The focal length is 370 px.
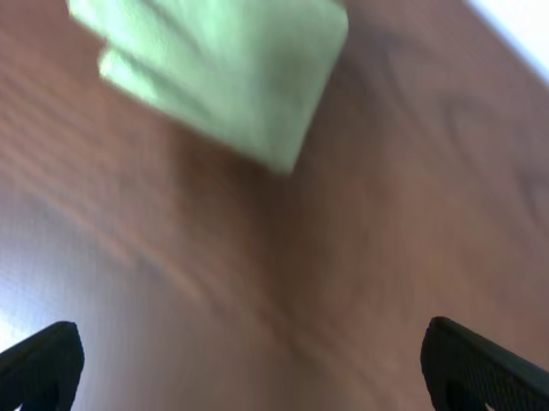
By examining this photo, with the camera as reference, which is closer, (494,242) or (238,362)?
(238,362)

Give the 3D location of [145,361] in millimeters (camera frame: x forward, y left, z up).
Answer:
(243, 87, -105)

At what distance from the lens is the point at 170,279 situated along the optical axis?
25.0 cm

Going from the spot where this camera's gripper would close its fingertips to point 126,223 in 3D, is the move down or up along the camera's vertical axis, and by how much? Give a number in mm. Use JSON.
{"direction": "up", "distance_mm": 22}

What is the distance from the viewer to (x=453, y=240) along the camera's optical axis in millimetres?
343

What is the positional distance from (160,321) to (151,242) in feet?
0.178

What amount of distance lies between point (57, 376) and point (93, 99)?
0.201 meters

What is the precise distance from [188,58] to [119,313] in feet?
0.595

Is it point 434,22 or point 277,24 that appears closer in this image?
point 277,24

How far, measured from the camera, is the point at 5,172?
214 mm

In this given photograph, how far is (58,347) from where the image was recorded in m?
0.080

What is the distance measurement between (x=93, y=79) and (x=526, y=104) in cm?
39.5

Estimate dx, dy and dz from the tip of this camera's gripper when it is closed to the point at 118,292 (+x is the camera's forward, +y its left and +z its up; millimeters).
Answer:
(142, 95, -24)

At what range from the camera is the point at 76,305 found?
22.7 centimetres

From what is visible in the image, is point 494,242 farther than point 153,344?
Yes

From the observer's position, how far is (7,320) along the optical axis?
21.2 centimetres

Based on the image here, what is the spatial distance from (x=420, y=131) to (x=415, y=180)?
43 mm

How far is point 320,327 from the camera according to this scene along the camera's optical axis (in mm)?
292

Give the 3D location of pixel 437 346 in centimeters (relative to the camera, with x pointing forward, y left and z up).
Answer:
(9.2, -3.9, -3.4)

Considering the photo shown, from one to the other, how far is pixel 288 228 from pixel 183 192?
0.084 m

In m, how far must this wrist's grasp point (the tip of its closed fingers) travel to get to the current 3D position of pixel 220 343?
0.182

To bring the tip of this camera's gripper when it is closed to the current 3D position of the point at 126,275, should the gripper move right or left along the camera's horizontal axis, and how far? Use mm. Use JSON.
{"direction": "left", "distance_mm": 90}

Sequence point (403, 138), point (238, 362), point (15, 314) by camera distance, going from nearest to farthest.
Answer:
1. point (15, 314)
2. point (238, 362)
3. point (403, 138)

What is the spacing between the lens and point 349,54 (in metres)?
0.308

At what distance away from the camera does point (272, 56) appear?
283mm

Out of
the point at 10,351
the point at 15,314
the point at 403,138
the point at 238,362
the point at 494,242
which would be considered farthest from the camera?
the point at 494,242

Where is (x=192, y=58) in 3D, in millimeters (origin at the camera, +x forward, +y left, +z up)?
(260, 59, 104)
